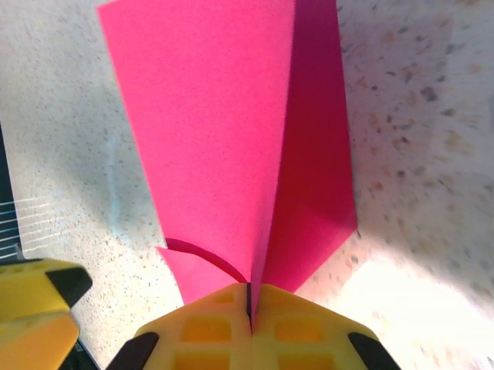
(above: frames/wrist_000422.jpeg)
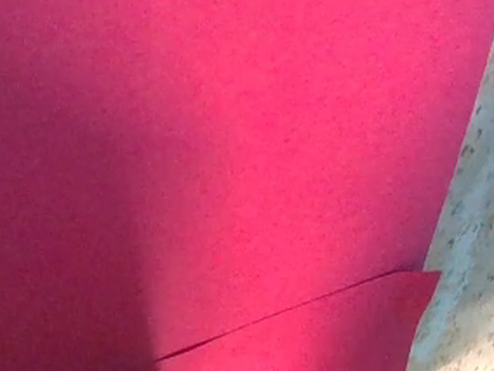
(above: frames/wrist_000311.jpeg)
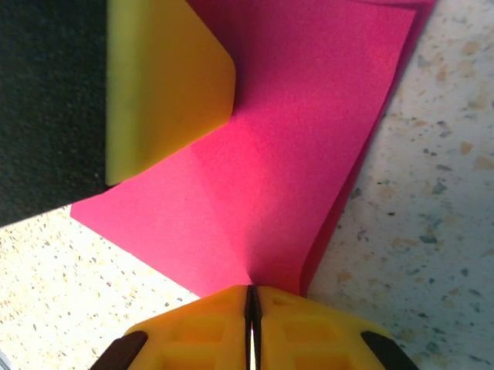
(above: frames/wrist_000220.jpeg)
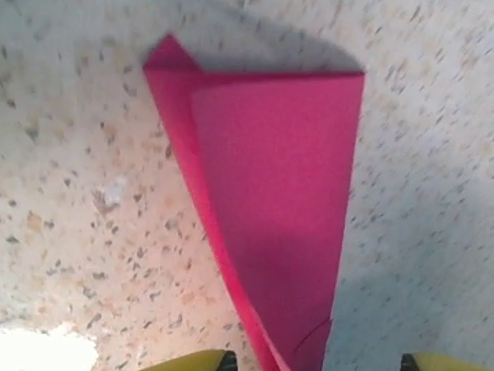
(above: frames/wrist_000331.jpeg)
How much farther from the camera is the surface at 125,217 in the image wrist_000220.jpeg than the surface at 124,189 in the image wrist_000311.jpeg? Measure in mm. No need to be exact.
41 mm.
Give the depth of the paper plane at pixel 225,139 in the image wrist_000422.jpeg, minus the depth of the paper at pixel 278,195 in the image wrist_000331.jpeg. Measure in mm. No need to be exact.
-30 mm.
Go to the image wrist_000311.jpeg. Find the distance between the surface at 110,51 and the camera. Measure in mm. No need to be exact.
Around 66 mm.
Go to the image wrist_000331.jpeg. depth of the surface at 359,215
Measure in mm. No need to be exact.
Around 206 mm.
